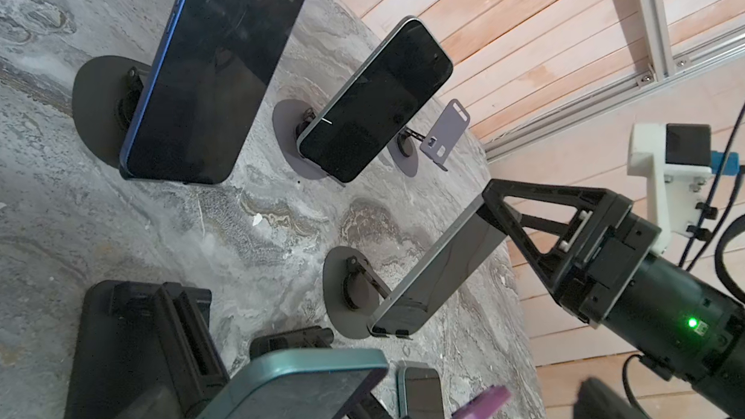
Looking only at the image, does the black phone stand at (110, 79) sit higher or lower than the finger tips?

higher

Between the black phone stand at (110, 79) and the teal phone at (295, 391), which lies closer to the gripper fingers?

teal phone

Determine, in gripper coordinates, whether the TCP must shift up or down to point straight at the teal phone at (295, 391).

down

